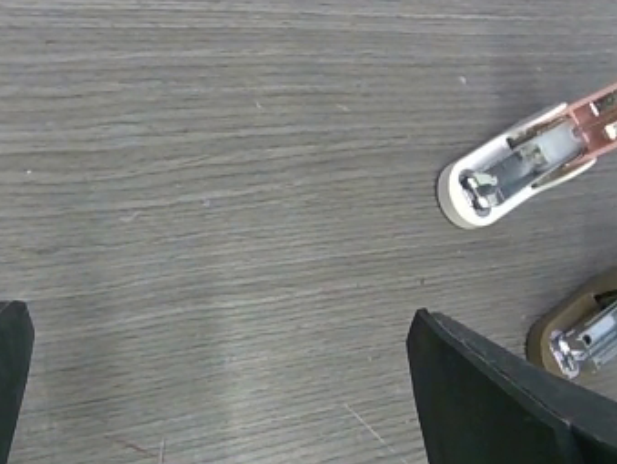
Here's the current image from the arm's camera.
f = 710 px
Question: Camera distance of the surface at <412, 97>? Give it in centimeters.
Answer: About 28.8 centimeters.

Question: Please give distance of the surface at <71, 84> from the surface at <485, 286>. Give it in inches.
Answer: About 6.8 inches.

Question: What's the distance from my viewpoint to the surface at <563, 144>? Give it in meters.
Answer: About 0.293 meters.

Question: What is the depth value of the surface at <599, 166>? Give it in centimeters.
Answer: About 33.1 centimeters.

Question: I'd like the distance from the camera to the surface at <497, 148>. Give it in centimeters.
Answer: About 29.1 centimeters.

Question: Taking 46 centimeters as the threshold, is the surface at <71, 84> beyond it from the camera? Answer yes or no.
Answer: No.

